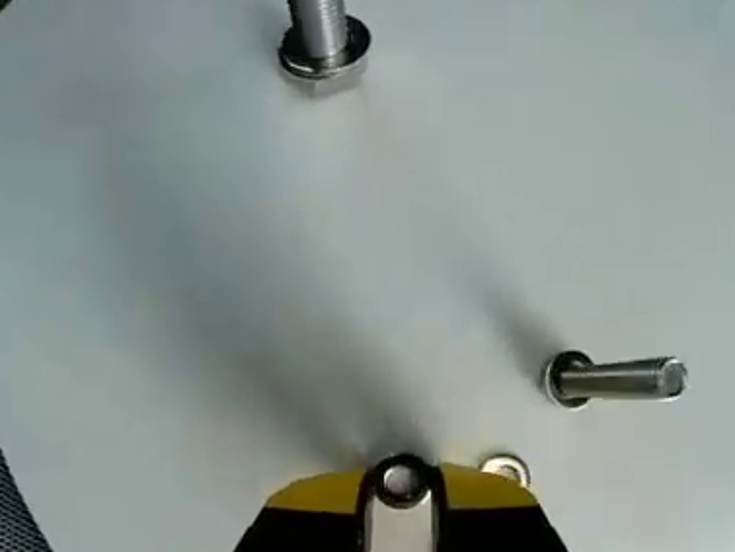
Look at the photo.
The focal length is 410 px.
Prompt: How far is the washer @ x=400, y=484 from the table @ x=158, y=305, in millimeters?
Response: roughly 100mm

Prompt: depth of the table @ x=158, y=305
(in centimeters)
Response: roughly 13cm

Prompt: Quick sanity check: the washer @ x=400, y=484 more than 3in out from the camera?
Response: yes

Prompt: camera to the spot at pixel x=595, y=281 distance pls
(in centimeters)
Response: roughly 13cm

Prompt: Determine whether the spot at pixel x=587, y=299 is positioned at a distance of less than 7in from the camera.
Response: yes

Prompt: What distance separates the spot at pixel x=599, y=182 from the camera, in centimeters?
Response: roughly 14cm

